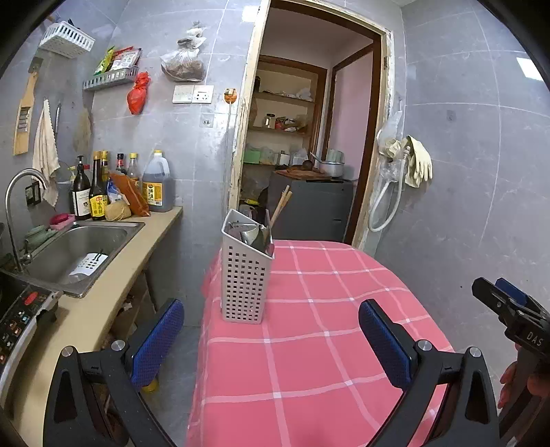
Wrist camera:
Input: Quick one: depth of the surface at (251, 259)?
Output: roughly 29.5 cm
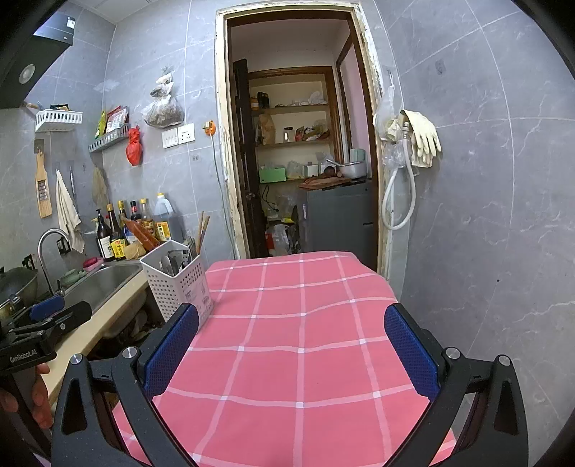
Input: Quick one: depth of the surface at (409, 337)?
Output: roughly 7.9 cm
